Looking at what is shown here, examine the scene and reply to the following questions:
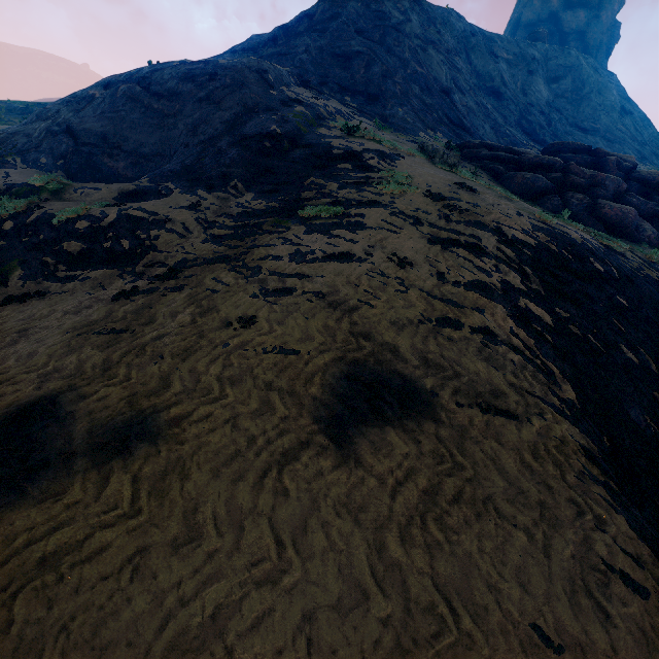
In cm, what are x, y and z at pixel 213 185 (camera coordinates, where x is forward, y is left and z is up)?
(1241, 436, 541)

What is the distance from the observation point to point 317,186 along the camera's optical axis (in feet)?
37.1

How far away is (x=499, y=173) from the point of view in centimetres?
1791

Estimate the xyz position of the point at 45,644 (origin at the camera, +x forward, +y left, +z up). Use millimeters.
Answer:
(2150, 1851, -2053)

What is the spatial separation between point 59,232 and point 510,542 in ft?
42.6

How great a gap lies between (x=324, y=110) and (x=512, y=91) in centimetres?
3444

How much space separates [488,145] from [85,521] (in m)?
23.5

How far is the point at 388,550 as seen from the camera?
9.09ft

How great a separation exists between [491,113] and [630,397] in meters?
35.4

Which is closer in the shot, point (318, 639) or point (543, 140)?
point (318, 639)

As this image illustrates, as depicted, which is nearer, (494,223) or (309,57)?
(494,223)

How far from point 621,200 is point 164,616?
25.4 meters

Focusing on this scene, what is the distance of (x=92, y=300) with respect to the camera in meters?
6.93

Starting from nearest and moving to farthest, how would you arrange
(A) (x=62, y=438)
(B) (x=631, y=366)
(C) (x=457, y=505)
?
(C) (x=457, y=505) → (A) (x=62, y=438) → (B) (x=631, y=366)

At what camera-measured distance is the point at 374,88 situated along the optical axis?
936 inches

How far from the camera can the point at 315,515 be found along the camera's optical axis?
295 cm

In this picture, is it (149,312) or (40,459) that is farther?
(149,312)

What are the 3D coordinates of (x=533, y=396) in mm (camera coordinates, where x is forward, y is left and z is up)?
(4684, -2905, -959)

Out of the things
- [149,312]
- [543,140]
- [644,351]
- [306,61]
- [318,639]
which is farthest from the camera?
[543,140]

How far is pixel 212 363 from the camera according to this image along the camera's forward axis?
455cm

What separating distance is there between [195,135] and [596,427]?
19.7 m

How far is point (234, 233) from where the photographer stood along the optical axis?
31.5ft

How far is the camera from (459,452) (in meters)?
3.68
